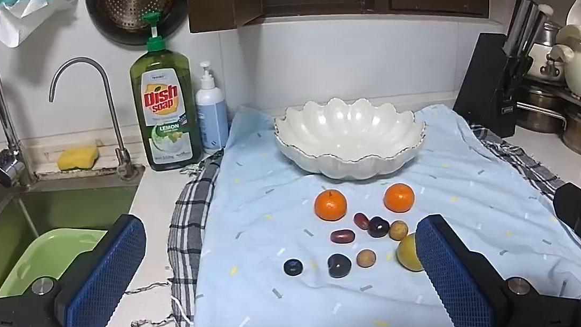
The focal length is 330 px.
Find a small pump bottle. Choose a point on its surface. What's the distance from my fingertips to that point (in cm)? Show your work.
Where the fingertips would meet: pixel (279, 208), depth: about 13.1 cm
Small pump bottle: pixel (211, 116), depth: about 62.6 cm
Forward = object depth - fingertip depth = 62.6 - 13.1 = 49.5 cm
Right of the fingertips: about -13.4 cm
Down from the fingertips: about -4.8 cm
Straight-line distance = sqrt(forward^2 + right^2 + down^2) = sqrt(49.5^2 + (-13.4)^2 + (-4.8)^2) = 51.5 cm
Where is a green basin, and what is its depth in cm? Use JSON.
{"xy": [39, 260], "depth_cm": 52.5}
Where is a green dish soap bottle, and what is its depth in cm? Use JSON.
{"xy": [166, 113], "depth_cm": 56.4}
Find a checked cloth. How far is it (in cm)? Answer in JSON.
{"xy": [191, 220], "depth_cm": 45.8}
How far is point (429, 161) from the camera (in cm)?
57.2
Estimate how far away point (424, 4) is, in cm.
75.7
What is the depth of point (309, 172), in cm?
56.8
